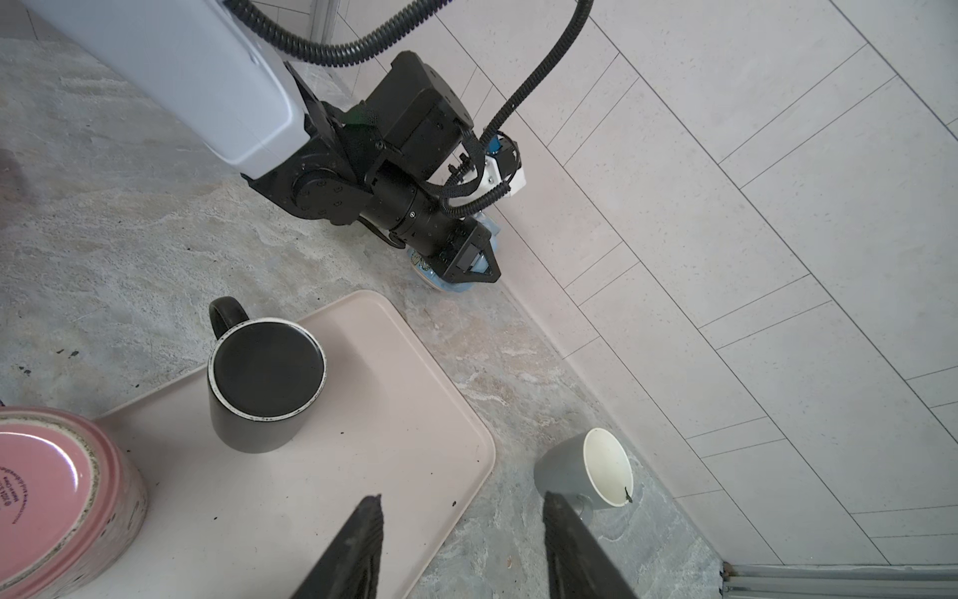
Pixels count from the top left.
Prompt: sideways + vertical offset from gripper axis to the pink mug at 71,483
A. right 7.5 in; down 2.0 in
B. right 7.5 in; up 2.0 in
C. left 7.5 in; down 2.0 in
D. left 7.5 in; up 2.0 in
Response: C.

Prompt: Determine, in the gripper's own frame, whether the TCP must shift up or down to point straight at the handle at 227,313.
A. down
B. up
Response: A.

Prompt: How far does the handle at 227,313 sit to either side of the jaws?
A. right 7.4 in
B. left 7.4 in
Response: B.

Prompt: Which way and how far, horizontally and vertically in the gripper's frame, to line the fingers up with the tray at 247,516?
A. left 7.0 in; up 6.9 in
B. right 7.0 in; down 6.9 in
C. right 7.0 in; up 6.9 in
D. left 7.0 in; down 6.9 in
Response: D.

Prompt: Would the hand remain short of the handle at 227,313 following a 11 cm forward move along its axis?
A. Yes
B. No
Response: A.

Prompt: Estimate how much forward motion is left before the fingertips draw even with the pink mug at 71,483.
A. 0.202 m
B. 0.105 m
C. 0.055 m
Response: C.

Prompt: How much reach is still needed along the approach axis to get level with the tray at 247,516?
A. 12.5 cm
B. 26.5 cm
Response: A.

